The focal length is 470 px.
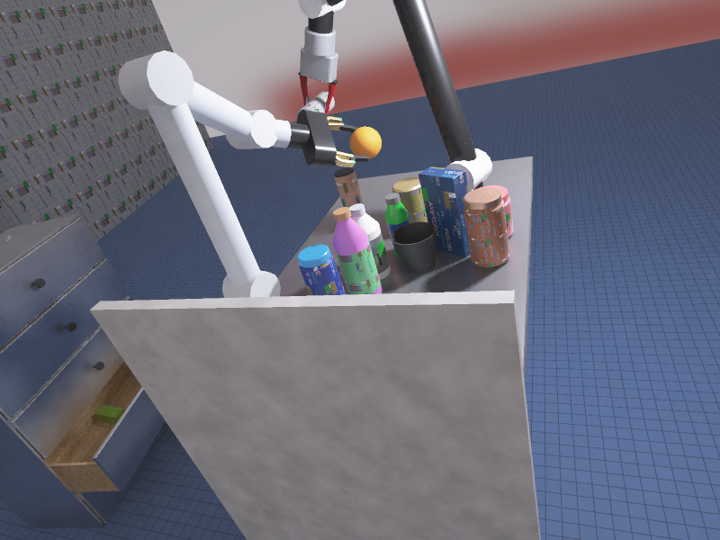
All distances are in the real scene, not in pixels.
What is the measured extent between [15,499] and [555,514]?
5.079 ft

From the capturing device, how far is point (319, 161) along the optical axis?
932 millimetres

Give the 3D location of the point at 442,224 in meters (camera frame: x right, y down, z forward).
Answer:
(0.165, -0.091, 0.933)

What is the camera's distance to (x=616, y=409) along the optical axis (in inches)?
52.35

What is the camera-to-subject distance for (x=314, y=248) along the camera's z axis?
2.675ft

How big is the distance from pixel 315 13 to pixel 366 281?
24.74 inches

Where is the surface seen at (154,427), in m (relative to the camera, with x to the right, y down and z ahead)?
(-0.648, 0.495, 1.471)

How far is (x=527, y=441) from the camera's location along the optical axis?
1.729ft

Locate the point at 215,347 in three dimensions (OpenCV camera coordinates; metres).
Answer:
(-0.188, 0.101, 0.607)

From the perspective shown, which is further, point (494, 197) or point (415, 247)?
point (415, 247)

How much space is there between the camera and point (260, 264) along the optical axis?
270.7 cm

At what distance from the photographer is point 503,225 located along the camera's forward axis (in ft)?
2.756

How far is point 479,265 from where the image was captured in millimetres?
882

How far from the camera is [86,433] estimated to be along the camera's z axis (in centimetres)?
156.7

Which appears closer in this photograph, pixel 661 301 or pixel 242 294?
pixel 242 294

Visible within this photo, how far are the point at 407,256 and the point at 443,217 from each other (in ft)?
0.356

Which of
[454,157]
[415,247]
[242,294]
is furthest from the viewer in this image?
[454,157]

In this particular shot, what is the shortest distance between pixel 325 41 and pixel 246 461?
0.914 m

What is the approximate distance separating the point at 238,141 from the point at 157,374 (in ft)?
1.464

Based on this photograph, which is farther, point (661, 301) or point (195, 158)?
point (661, 301)

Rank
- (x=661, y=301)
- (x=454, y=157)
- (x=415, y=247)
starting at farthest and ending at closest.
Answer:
(x=661, y=301)
(x=454, y=157)
(x=415, y=247)

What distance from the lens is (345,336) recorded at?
521 millimetres

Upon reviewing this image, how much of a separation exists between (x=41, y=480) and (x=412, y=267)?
1.245 meters
